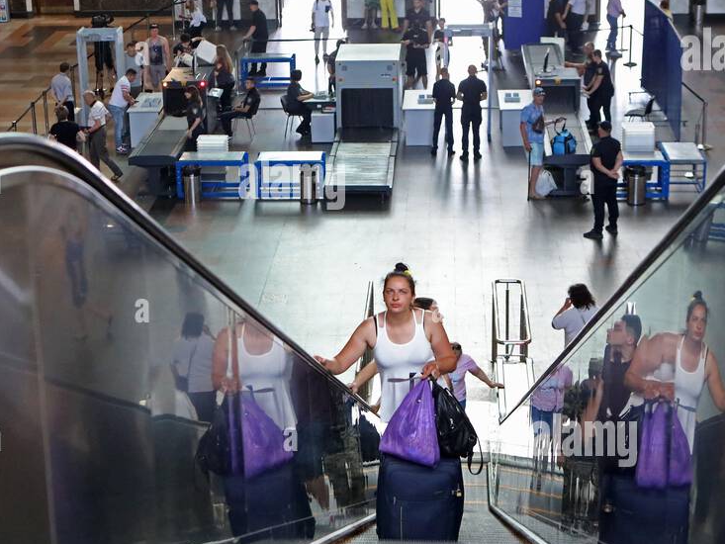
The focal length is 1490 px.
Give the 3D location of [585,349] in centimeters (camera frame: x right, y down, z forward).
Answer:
(118, 41, 799)

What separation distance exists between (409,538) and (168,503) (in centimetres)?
277

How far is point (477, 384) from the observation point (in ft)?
44.6

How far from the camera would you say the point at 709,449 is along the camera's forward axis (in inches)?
187

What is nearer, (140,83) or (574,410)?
(574,410)

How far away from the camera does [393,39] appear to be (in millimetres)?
28632

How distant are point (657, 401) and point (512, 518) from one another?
3.21 m

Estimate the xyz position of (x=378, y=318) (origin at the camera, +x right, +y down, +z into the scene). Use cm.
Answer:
(8, 24, 773)

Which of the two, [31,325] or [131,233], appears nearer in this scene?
[31,325]

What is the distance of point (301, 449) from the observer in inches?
297

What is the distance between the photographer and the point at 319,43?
2782cm

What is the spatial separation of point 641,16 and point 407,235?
14806mm

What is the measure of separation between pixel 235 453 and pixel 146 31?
23745 mm

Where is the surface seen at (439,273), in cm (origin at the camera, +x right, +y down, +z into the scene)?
(81, 1, 1580)

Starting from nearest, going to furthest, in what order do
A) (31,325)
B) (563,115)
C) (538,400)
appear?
1. (31,325)
2. (538,400)
3. (563,115)

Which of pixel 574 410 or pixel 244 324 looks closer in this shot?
pixel 244 324

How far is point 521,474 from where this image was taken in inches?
391

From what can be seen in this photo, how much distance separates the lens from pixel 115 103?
68.0 feet

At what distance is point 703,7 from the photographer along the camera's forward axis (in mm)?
28472

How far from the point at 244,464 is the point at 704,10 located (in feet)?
79.7

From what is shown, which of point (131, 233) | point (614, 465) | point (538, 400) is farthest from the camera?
point (538, 400)

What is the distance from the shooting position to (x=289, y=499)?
7.26 meters

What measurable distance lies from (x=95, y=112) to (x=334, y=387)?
36.1 ft
